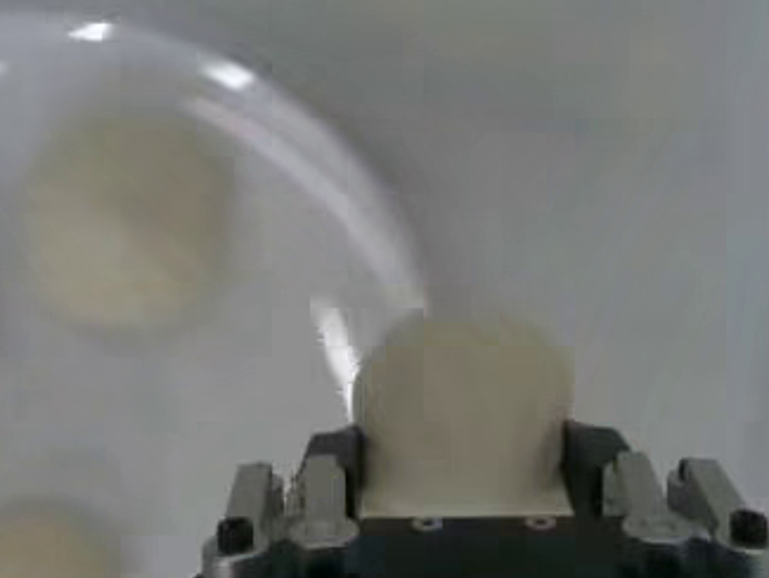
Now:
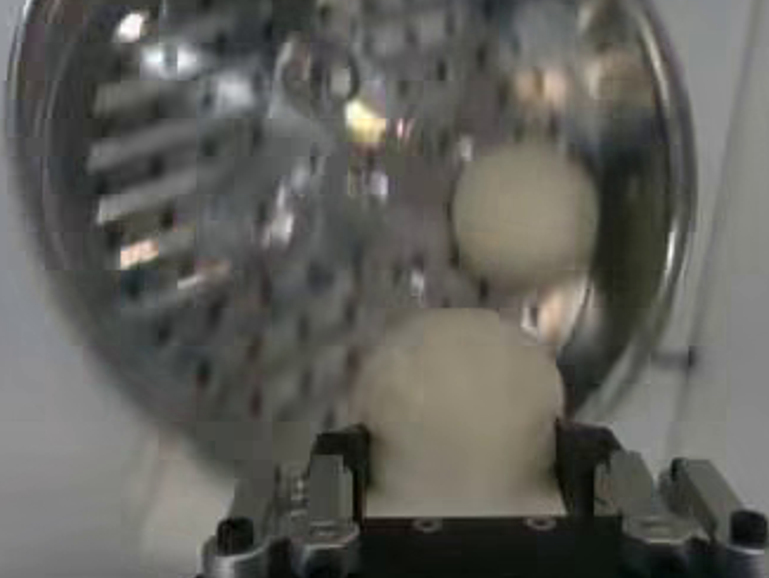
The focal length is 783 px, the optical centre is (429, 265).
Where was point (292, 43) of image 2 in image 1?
out of view
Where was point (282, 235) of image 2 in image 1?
out of view
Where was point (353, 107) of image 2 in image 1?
out of view
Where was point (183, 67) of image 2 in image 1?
out of view
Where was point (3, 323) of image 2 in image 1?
out of view
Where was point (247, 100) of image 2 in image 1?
out of view
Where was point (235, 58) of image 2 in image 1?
out of view
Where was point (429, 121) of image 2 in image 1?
out of view
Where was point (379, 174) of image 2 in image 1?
out of view
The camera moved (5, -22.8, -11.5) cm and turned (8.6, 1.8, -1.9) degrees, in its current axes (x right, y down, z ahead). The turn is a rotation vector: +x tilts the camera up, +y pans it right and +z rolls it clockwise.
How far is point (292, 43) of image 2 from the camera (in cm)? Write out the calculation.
Same point in image 1: out of view, so can't triangulate
Depth: about 38.2 cm
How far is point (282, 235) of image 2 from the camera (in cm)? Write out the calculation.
Same point in image 1: out of view, so can't triangulate
Depth: about 37.1 cm
